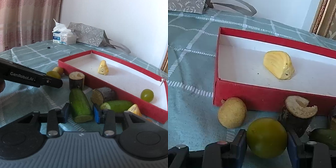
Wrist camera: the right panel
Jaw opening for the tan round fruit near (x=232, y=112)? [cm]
I'd say 2.7 centimeters.

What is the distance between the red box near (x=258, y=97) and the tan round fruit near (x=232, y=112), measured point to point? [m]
It's about 0.038 meters.

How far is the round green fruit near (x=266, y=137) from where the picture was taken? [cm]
I'd say 13.2 centimeters.

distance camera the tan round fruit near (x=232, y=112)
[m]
About 0.171 meters from the camera.

